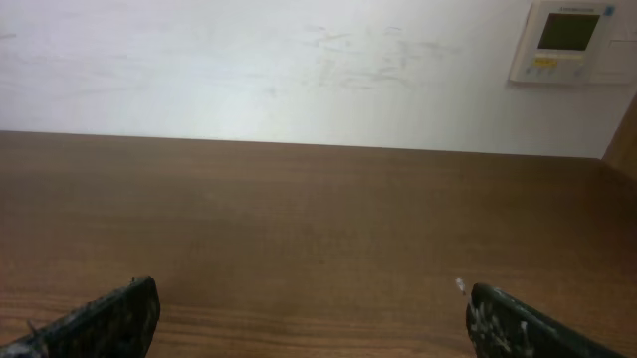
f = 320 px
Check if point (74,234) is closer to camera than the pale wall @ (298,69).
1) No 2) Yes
2
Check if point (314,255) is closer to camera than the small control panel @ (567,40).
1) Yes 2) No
1
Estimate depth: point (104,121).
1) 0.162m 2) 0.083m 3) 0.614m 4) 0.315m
3
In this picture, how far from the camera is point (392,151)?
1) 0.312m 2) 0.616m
2
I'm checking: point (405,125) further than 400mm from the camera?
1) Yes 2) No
1
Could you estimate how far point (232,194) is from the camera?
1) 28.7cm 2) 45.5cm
2
